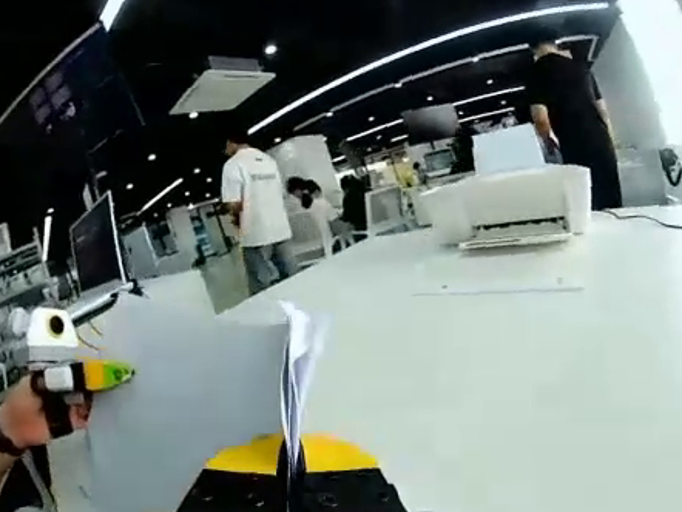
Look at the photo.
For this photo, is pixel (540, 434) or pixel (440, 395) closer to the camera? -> pixel (540, 434)
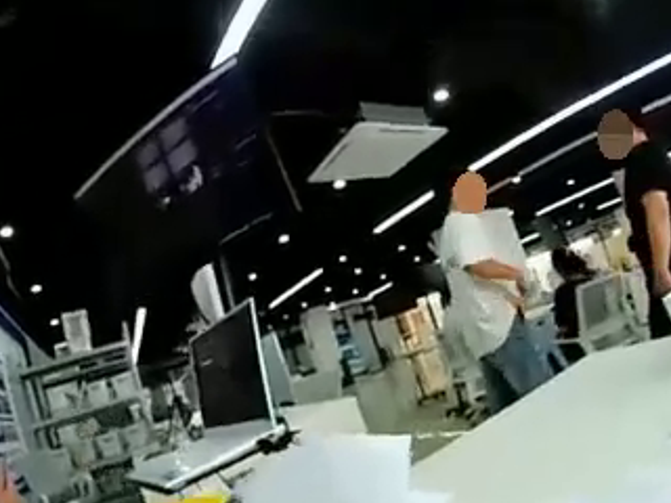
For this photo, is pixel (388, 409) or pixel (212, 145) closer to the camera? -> pixel (212, 145)
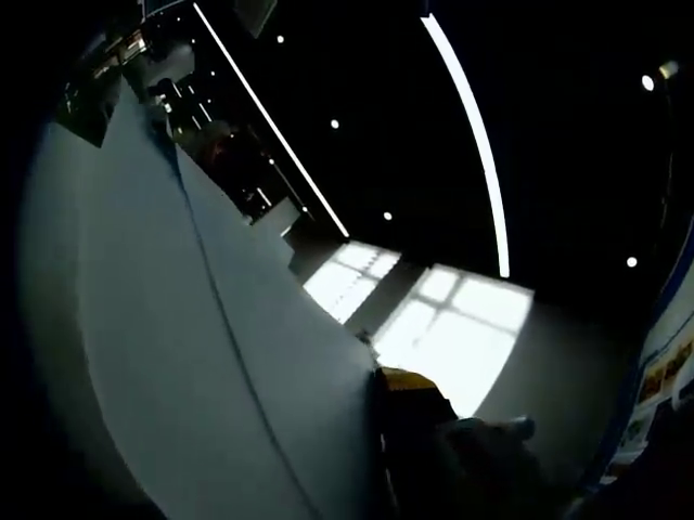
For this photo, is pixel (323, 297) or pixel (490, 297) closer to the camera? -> pixel (490, 297)
